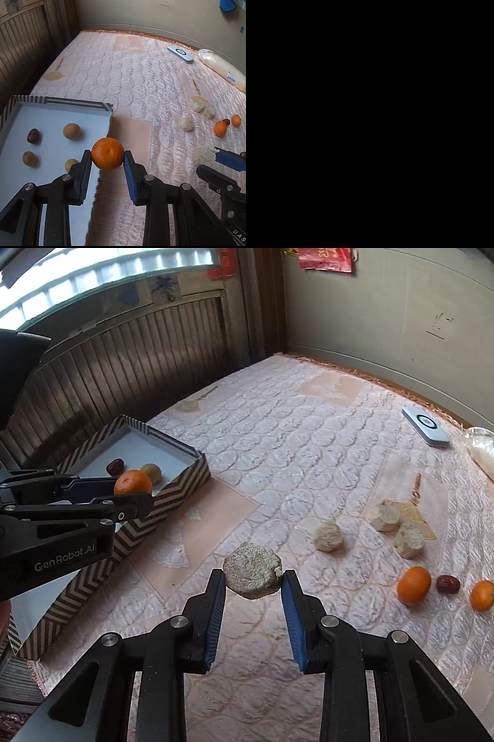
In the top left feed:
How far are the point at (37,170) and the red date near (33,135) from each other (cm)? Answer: It comes to 6.1 centimetres.
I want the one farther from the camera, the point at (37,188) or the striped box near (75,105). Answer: Farther: the striped box near (75,105)
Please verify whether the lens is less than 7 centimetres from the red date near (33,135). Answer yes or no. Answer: no
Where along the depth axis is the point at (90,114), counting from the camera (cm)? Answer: Looks like 22.4 centimetres.
